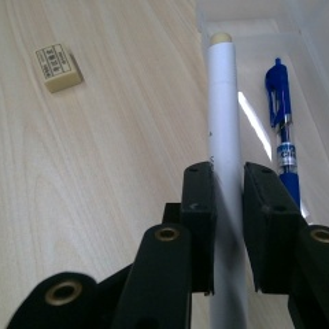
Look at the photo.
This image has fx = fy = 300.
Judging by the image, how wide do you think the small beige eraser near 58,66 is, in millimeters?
23

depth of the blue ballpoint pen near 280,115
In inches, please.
7.8

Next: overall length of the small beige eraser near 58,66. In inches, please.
1.3

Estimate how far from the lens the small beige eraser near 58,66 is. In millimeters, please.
202

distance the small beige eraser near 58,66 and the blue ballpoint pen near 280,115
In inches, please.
6.1

